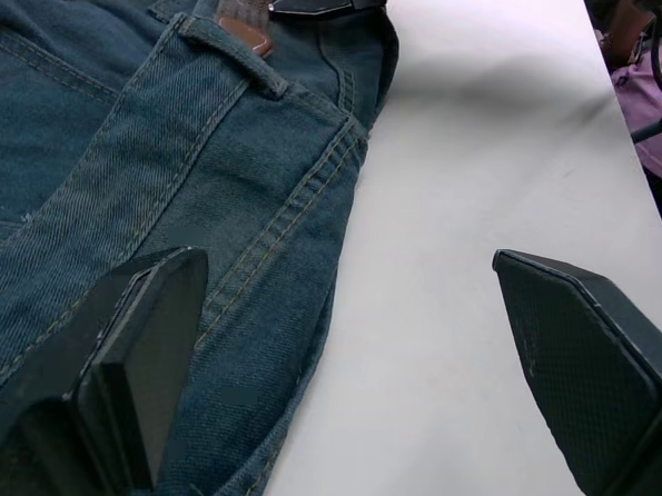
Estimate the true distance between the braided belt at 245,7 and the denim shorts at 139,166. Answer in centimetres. 11.8
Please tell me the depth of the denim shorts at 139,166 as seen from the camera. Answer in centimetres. 17.2
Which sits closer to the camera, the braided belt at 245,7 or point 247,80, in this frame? point 247,80
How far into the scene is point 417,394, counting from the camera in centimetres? 18.0
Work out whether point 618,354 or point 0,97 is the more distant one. point 0,97
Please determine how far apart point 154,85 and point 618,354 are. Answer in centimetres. 18.5
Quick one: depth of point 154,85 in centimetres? 18.1
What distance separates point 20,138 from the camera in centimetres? 17.1
